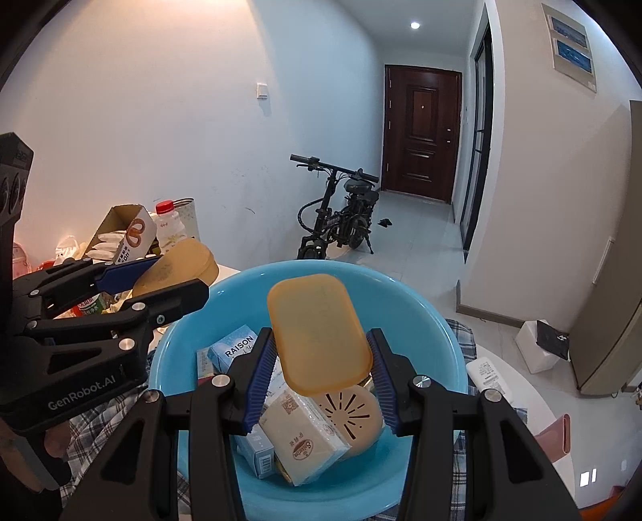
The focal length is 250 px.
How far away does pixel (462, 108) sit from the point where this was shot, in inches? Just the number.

97

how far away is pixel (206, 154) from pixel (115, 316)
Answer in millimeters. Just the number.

1063

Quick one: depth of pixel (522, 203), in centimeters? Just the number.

93

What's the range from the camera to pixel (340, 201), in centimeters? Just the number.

223

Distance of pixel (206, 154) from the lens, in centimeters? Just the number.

91

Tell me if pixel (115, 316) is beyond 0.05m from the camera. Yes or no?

Yes.

